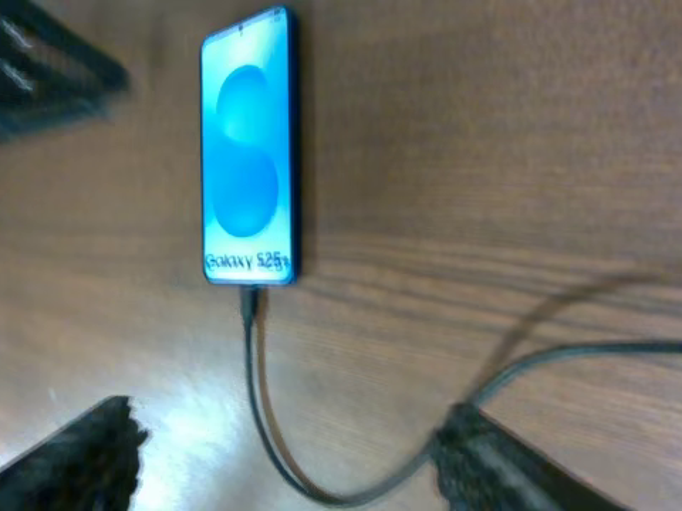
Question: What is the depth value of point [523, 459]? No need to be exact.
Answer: around 0.07 meters

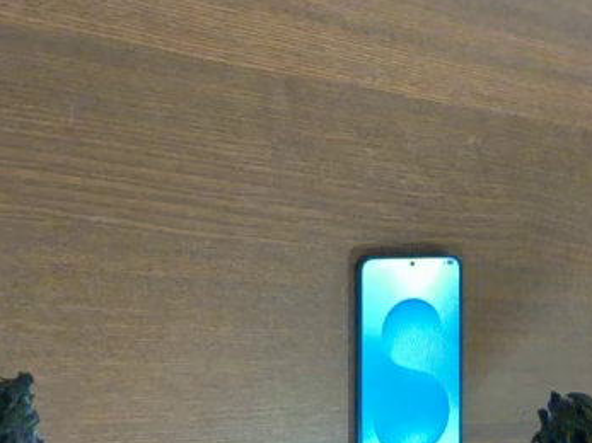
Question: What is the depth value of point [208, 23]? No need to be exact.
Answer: around 0.33 meters

